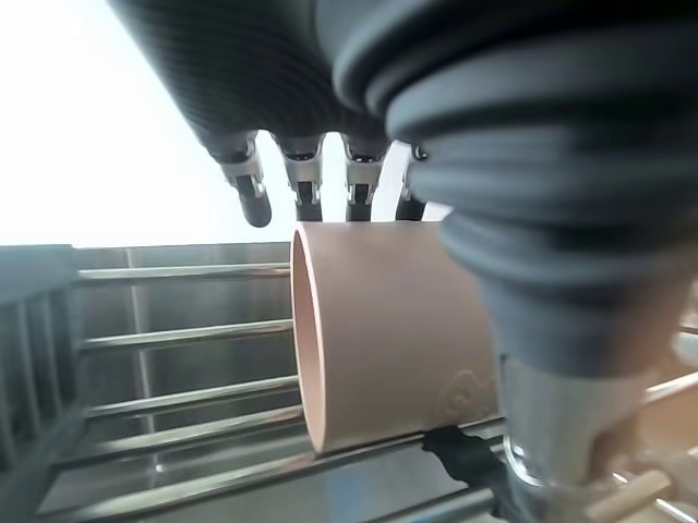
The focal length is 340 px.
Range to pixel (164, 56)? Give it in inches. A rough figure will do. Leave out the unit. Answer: 3
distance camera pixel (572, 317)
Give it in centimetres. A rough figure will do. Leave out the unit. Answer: 6
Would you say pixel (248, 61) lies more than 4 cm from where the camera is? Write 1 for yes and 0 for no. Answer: 1
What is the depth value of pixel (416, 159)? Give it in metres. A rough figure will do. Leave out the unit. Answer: 0.09
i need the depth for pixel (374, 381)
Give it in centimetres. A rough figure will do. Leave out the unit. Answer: 12
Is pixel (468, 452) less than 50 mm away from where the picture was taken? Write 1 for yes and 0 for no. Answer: 0
